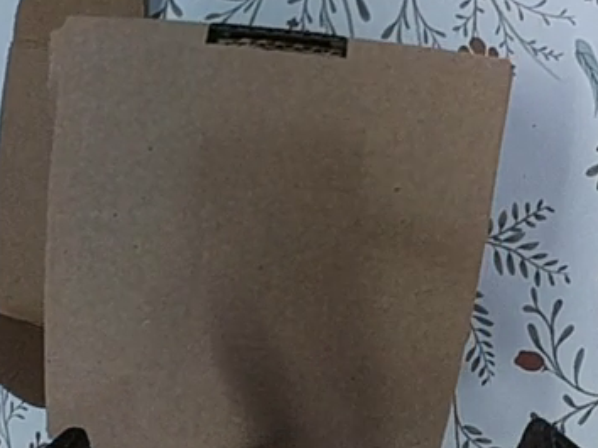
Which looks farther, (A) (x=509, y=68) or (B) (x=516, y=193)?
(B) (x=516, y=193)

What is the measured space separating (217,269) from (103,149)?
0.037 metres

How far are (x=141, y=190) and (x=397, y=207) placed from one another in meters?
0.056

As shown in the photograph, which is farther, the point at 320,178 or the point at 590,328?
the point at 590,328

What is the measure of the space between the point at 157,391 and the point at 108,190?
49mm

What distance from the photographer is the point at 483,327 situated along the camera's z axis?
0.605 feet

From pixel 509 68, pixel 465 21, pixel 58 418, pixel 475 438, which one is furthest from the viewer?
pixel 475 438

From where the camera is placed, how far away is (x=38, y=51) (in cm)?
18.6

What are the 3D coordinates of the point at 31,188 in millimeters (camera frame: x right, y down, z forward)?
(-97, -11, 194)

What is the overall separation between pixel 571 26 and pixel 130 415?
0.174 metres

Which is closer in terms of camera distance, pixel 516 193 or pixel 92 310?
pixel 92 310

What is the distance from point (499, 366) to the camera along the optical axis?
18.6cm

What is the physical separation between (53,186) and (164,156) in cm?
2.9

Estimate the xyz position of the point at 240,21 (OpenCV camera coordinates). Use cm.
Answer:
(-1.9, -6.6, 17.9)

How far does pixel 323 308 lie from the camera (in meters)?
0.126

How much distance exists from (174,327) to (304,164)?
0.157 feet

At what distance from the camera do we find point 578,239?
0.578 feet

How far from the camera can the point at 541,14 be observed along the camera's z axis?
0.546 ft

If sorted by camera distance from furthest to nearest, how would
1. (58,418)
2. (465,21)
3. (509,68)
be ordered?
(465,21), (58,418), (509,68)

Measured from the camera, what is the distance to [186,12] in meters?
0.180

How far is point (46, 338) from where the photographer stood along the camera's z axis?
0.134 meters

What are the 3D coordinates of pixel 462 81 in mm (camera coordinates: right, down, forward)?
(34, -29, 115)

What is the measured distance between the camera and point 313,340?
0.418 ft
